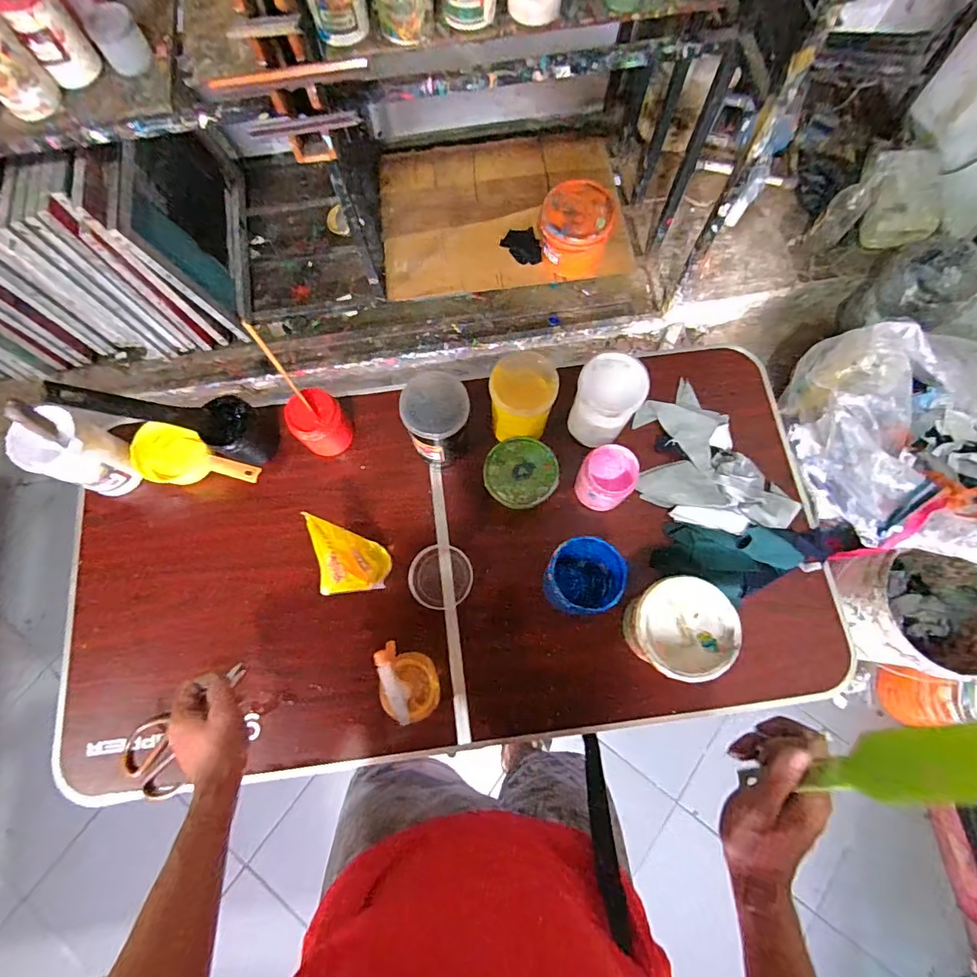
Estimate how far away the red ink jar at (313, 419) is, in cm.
79.1
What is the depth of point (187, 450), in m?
0.72
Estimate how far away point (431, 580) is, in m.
0.76
